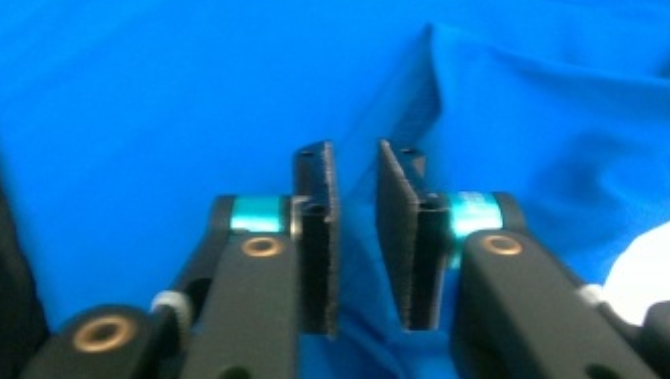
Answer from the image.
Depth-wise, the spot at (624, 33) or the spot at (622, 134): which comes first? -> The spot at (622, 134) is closer to the camera.
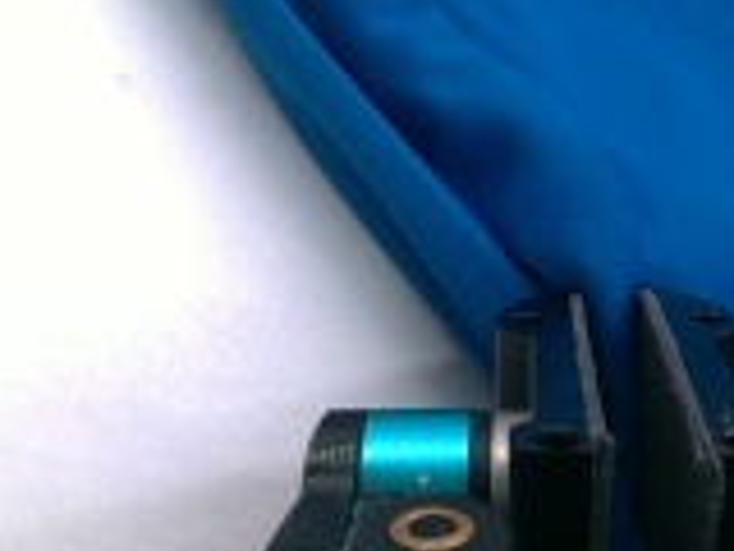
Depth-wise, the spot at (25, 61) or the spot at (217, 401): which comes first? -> The spot at (217, 401) is closer to the camera.
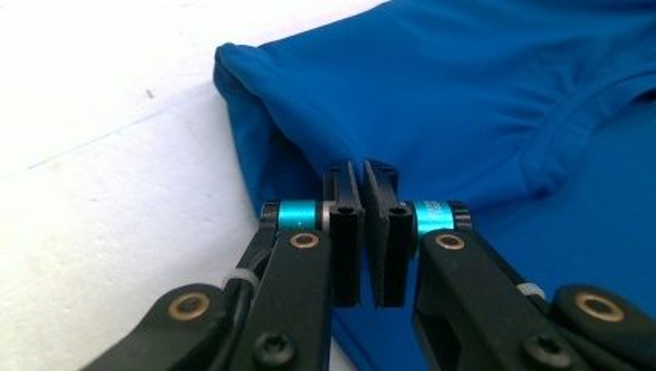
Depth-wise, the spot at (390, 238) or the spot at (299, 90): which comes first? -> The spot at (390, 238) is closer to the camera.
